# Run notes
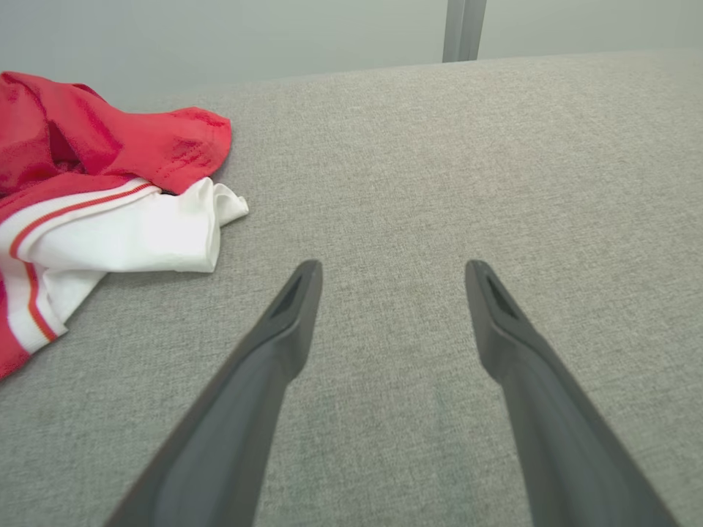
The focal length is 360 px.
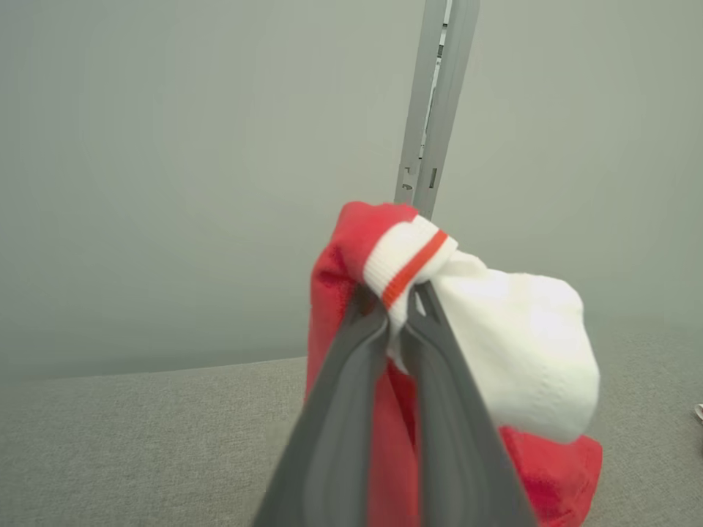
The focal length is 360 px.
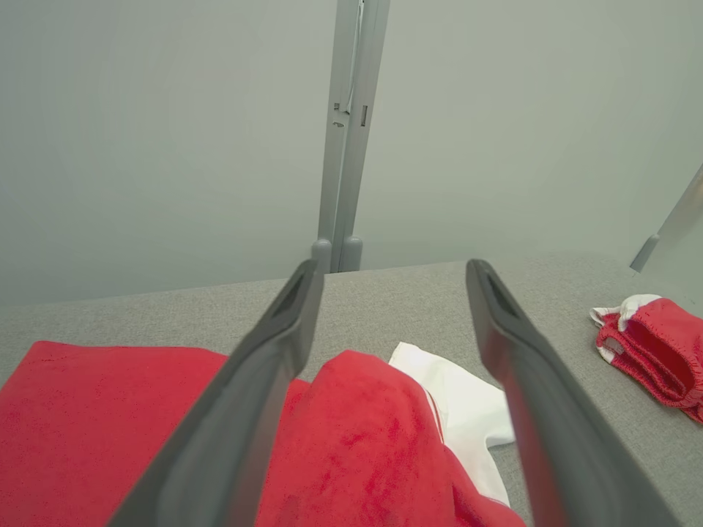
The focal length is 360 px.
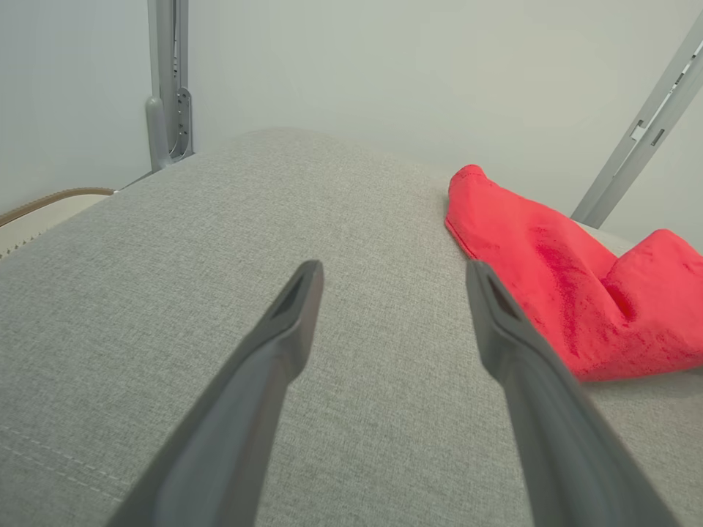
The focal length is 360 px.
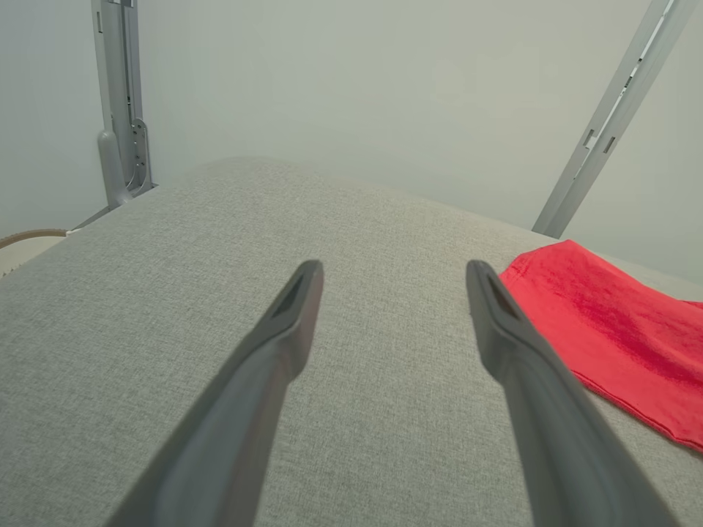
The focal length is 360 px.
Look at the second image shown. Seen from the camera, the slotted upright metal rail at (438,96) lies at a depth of five hundred twenty-three millimetres.
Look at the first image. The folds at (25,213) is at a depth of one hundred seventy millimetres.
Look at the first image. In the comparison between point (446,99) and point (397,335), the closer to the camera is point (397,335).
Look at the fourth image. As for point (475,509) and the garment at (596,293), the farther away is the garment at (596,293).
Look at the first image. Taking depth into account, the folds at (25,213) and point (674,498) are two hundred ninety-five millimetres apart.
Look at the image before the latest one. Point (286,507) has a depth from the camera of one hundred eighty millimetres.
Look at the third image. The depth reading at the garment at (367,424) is two hundred sixteen millimetres.
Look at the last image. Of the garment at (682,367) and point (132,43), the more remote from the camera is point (132,43).
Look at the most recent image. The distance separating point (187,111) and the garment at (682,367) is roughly nine hundred sixty-seven millimetres.
